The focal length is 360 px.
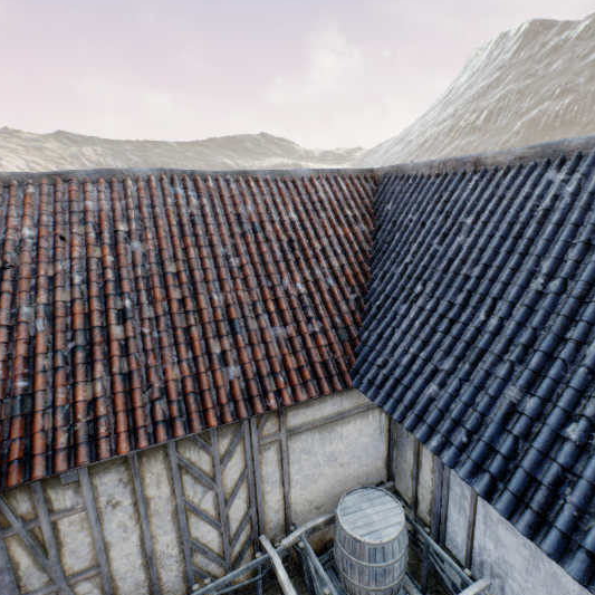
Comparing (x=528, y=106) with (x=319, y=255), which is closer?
(x=319, y=255)

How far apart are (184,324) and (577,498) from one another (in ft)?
14.3

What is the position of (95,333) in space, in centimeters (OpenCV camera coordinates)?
(-246, 42, 448)

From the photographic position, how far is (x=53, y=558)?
160 inches

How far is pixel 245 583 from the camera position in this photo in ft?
15.6

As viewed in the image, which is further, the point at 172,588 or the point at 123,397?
the point at 172,588

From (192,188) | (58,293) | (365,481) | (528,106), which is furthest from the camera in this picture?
(528,106)

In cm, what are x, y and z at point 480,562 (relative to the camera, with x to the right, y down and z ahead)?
(229, 329, 454)

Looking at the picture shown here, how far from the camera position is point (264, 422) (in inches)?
187

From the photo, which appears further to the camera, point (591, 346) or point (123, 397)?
point (123, 397)

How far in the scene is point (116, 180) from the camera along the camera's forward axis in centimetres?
583

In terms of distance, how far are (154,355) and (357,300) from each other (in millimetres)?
3087

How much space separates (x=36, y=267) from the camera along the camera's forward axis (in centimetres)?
479

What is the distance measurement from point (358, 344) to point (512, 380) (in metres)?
2.20

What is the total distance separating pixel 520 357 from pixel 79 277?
5311mm

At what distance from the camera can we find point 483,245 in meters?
4.44

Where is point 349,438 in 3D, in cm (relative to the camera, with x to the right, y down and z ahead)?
(80, 209, 543)

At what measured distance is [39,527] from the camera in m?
3.97

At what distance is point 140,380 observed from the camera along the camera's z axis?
4.37 m

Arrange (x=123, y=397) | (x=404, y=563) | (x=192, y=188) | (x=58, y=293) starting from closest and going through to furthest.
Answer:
(x=123, y=397) → (x=58, y=293) → (x=404, y=563) → (x=192, y=188)

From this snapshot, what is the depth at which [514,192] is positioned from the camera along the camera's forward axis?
4.46 metres

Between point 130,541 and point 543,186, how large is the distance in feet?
21.3

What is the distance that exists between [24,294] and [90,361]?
1.23m
